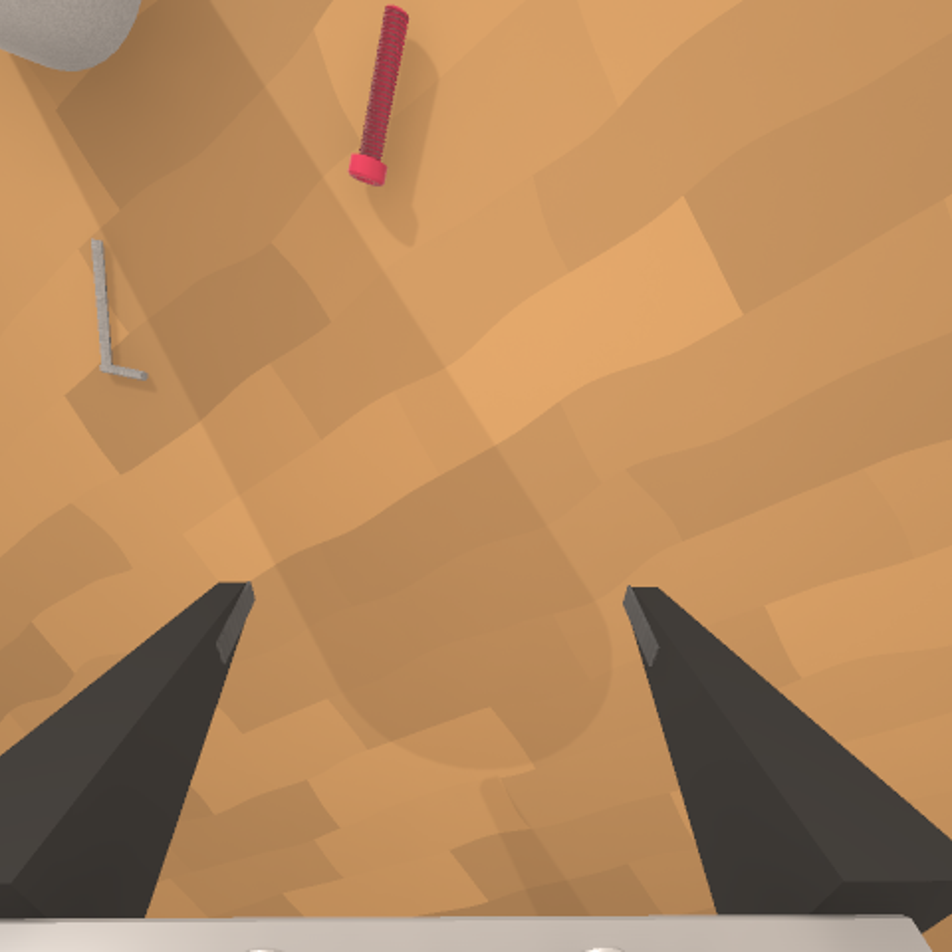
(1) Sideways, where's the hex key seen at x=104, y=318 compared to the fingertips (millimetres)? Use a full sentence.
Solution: For the fingers to line up with the hex key seen at x=104, y=318, the hand should shift 105 millimetres to the left.
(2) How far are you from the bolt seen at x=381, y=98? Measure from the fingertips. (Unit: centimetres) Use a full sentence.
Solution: Distance from the claw tips to the bolt seen at x=381, y=98 is estimated at 11.8 centimetres.
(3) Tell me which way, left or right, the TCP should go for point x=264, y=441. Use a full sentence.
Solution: In the photo, point x=264, y=441 is found to the left of the gripper.
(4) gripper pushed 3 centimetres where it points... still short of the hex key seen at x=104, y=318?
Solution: Yes
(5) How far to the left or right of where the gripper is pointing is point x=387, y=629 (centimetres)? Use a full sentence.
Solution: To line the gripper up with point x=387, y=629, it needs to move 2.0 centimetres to the left.
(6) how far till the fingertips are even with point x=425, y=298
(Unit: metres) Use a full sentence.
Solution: Moving straight along its axis, the tool tip reaches the level of point x=425, y=298 after 0.058 metres.
